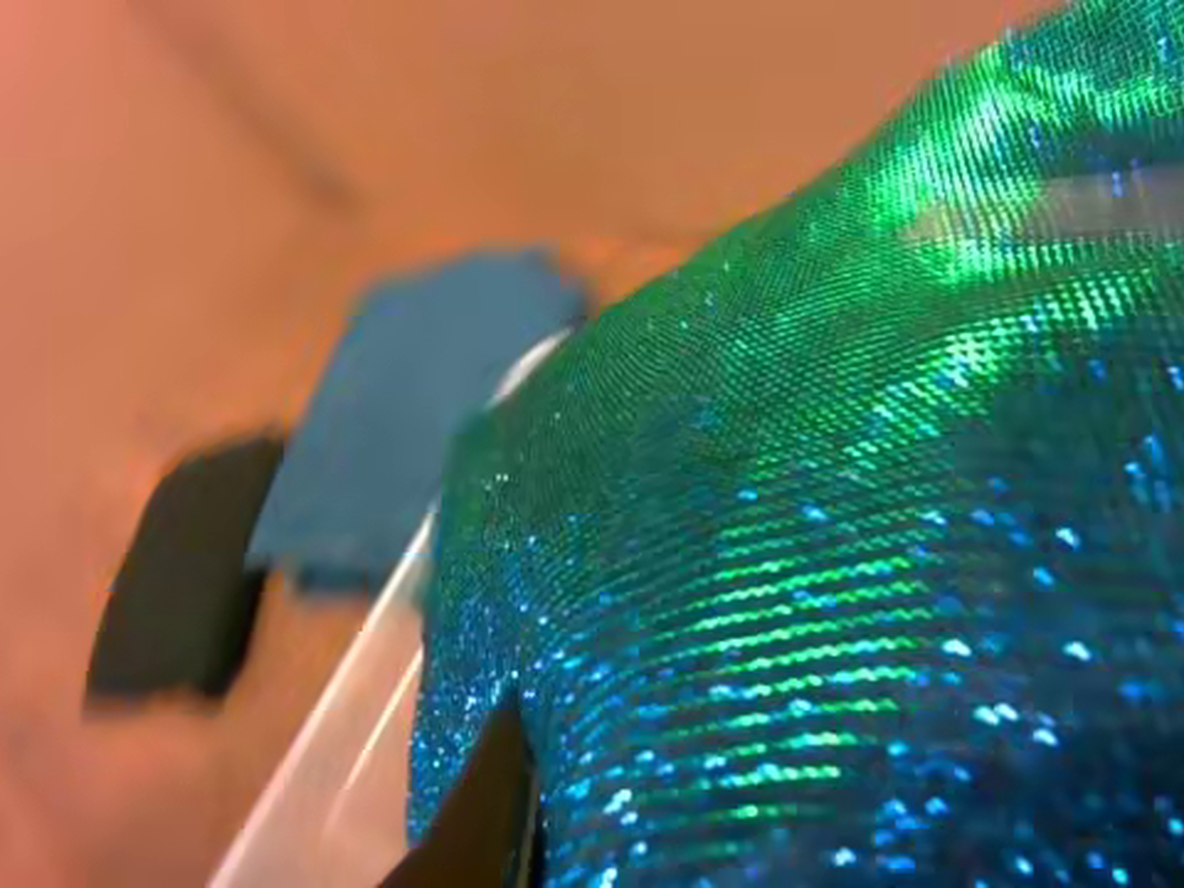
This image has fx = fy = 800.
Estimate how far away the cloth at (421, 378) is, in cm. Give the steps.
Actual span ~ 31.5 cm
Opposite edges: (282, 564), (516, 253)
Apparent span = sqrt((516 - 282)**2 + (564 - 253)**2) = 389 px
Depth = focal length * actual span / apparent span = 800 * 31.5 / 389 = 64.8 cm
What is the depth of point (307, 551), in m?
0.582
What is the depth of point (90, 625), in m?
0.730
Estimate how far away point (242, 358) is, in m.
0.884
